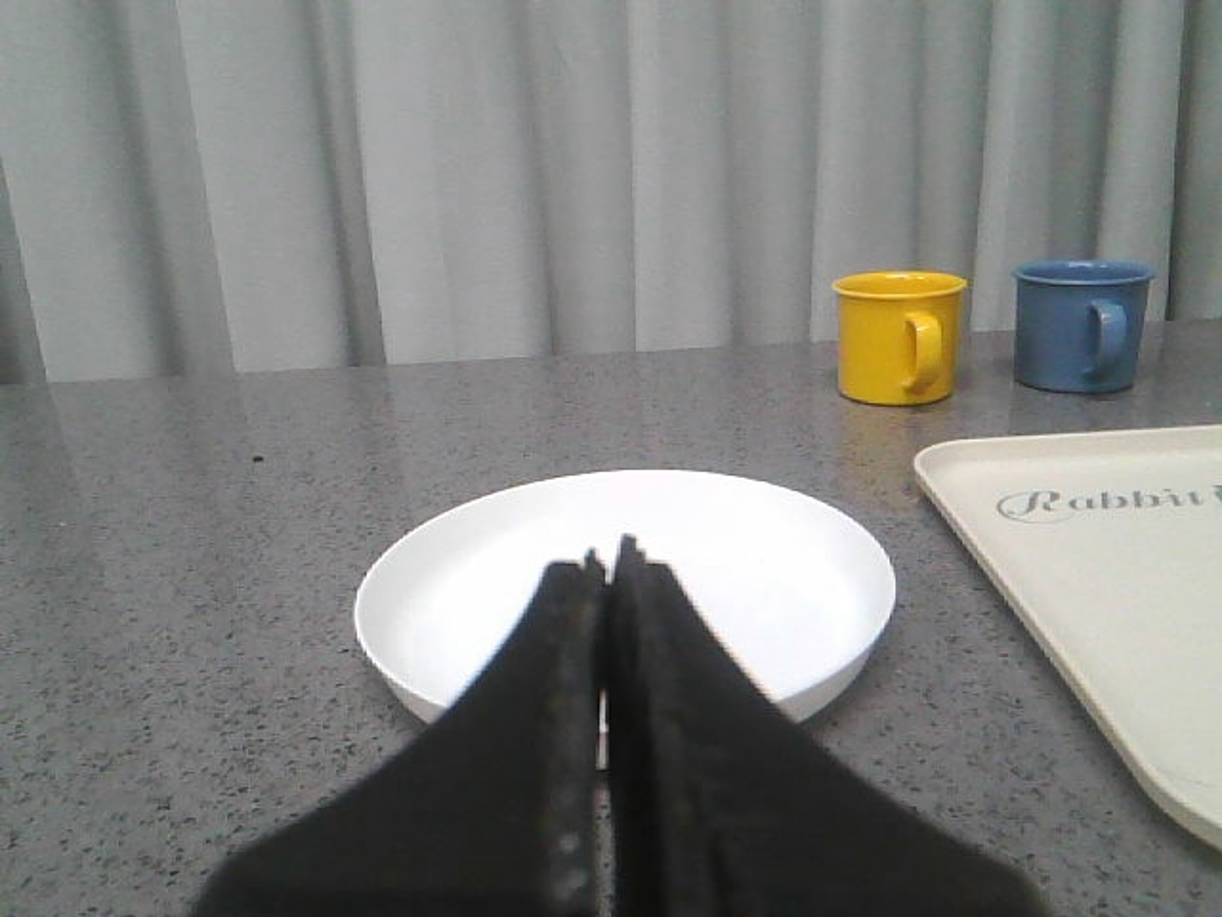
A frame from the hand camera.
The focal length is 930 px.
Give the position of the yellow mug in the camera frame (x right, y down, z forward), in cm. (16.1, -5.7, 52.8)
